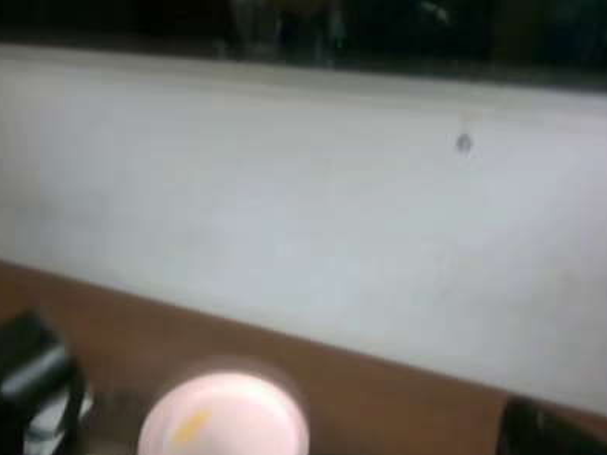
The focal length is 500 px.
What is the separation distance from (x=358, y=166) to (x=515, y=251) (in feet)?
0.728

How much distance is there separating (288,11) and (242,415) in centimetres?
49.8

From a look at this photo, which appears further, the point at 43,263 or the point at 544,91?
the point at 43,263

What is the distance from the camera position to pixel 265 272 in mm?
757

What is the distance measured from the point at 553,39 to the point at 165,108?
485 mm

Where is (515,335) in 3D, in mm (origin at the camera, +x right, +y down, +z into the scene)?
(282, 145, 691)

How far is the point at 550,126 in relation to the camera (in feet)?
1.928

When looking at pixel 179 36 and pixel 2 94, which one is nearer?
pixel 179 36

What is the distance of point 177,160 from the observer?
0.723 m

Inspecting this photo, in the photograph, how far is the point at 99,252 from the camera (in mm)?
833

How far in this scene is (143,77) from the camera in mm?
687

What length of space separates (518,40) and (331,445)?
1.659ft

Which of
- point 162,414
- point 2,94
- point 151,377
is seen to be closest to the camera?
point 162,414

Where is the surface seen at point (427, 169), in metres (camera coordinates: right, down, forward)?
(0.153, -0.071, 0.638)

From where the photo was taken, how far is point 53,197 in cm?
81.6

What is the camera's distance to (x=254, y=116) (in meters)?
0.668

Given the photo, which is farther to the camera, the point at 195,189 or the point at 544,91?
the point at 195,189

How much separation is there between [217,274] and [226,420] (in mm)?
254

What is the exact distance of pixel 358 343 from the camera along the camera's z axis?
0.762 meters

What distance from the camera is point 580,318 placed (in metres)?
0.660

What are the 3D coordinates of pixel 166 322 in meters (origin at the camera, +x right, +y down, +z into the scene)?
(-0.220, 0.152, 0.780)

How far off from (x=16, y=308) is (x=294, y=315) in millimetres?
458

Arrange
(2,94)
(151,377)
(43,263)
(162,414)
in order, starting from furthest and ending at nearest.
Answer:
(43,263) → (2,94) → (151,377) → (162,414)
